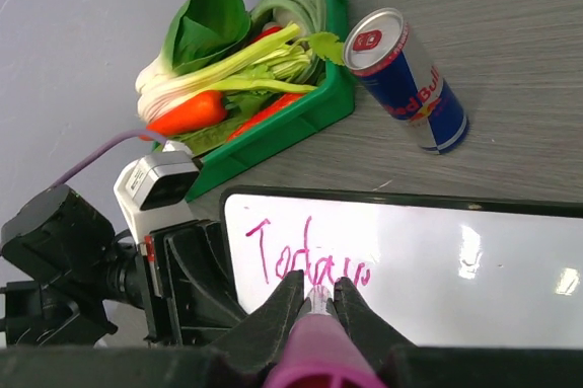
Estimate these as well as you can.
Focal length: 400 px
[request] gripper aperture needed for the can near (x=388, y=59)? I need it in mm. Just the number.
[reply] 47
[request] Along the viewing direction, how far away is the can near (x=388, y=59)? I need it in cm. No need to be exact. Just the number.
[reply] 27
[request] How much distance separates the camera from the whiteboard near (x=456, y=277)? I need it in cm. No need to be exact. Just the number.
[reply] 20
